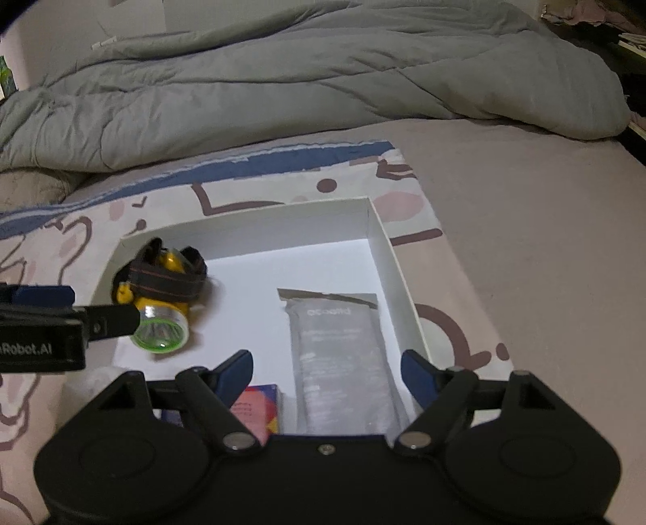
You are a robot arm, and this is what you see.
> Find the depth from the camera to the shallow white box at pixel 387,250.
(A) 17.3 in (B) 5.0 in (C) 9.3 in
(C)
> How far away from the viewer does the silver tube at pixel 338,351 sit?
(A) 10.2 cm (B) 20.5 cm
(B)
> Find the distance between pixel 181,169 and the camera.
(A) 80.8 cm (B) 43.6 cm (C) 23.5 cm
(B)
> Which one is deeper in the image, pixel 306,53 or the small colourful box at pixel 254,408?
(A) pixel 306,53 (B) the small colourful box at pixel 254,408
(A)
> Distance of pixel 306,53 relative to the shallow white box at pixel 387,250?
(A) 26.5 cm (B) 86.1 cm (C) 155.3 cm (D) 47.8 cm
(D)
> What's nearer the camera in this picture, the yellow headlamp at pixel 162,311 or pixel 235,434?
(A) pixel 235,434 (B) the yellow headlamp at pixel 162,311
(A)
